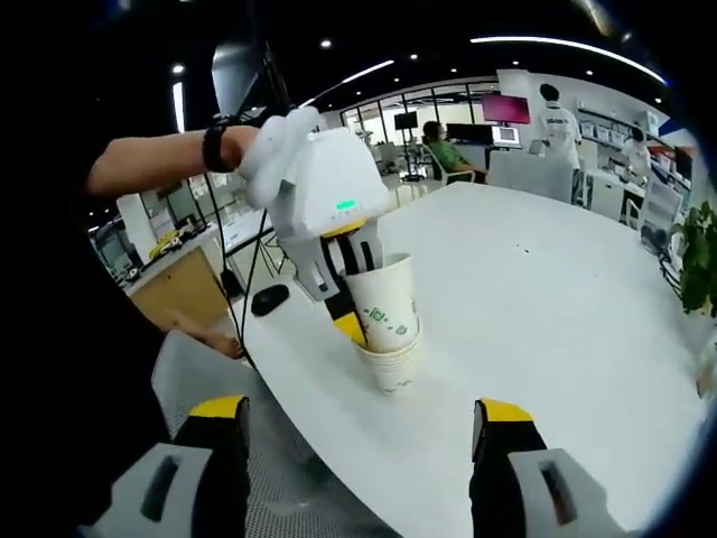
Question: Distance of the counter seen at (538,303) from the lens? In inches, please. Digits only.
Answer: 13.6

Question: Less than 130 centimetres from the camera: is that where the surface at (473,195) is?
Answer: yep

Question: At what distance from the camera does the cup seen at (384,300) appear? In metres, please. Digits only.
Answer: 0.201

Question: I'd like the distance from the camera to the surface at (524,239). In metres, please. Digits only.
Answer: 0.523

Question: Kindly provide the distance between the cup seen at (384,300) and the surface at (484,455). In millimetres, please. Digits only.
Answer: 150

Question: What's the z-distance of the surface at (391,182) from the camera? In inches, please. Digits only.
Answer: 179.8

